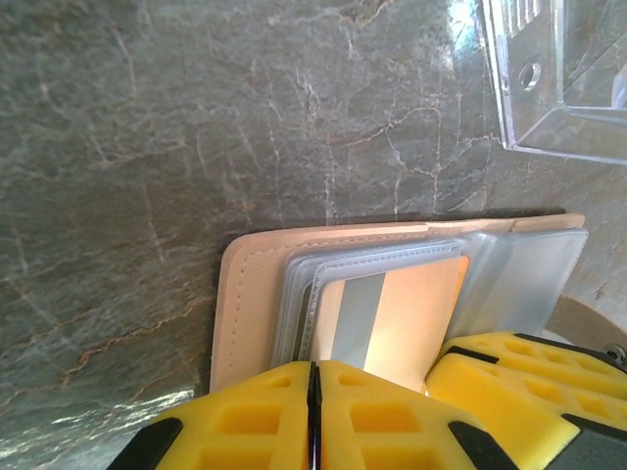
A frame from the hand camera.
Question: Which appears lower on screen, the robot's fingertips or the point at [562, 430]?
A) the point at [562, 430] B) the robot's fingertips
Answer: A

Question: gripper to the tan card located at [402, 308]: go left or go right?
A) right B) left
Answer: A

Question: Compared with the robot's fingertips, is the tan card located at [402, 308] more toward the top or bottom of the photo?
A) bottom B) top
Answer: B

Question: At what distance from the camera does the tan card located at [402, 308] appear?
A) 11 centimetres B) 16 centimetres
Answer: A

